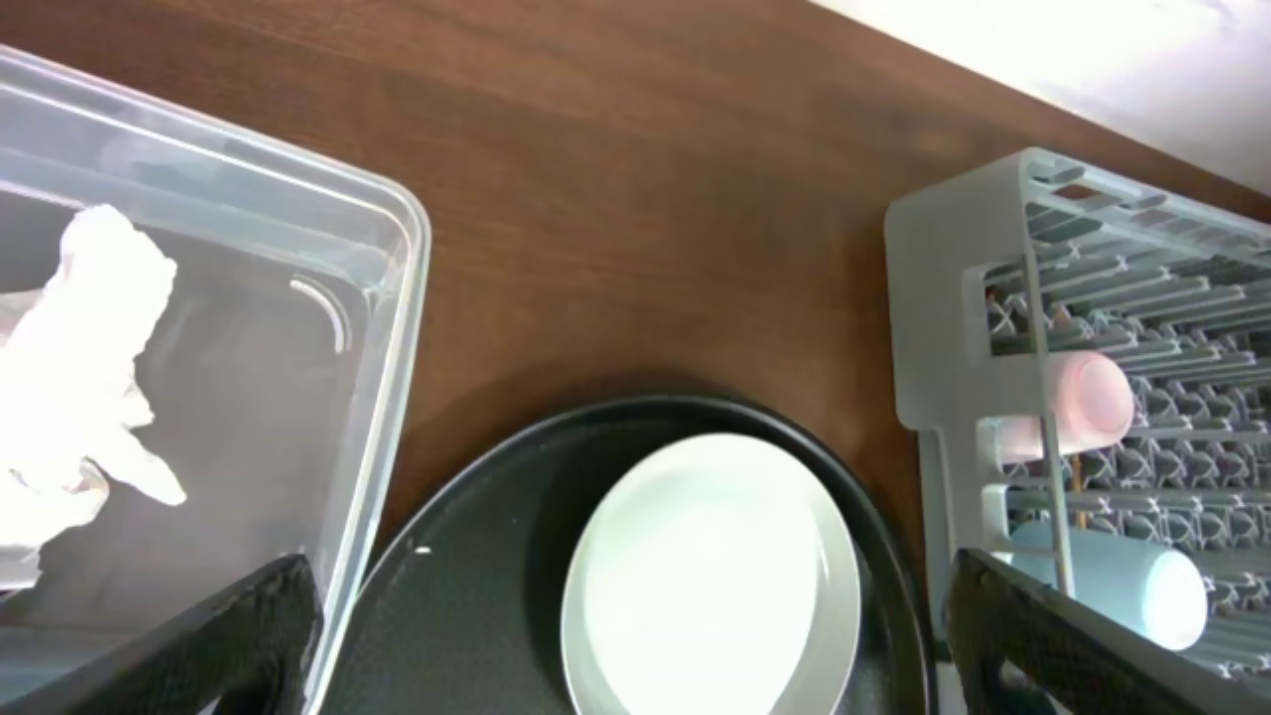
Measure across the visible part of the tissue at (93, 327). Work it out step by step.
Actual size ≈ 11.8 cm
Edge pixels: (93, 207), (93, 521)
Size in the image = 521 - 207 = 314 px
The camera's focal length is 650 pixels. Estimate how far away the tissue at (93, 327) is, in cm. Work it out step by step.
Distance from the camera = focal length × actual size / size in the image = 650 × 11.8 / 314 = 24.4 cm
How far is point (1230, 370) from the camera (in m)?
0.593
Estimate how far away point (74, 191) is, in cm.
26.4
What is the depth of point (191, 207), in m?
0.278
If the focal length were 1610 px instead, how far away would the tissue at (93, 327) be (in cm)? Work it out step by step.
Distance from the camera = focal length × actual size / size in the image = 1610 × 11.8 / 314 = 60.5 cm
